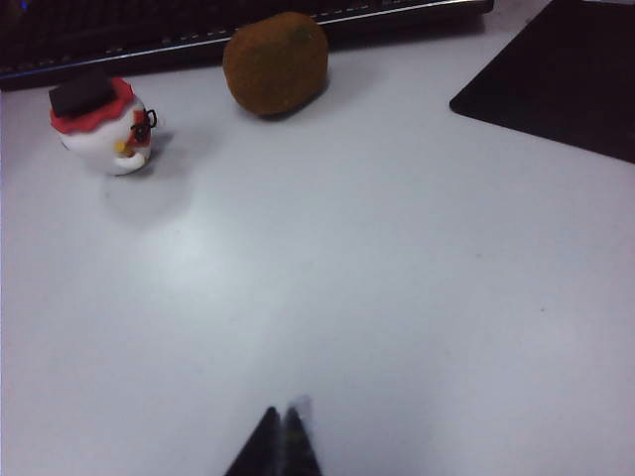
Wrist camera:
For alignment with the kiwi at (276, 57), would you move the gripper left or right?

left

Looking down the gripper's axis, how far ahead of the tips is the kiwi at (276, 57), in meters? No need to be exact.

approx. 0.23 meters

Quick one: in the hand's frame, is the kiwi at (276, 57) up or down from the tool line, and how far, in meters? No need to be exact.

0.03 meters up

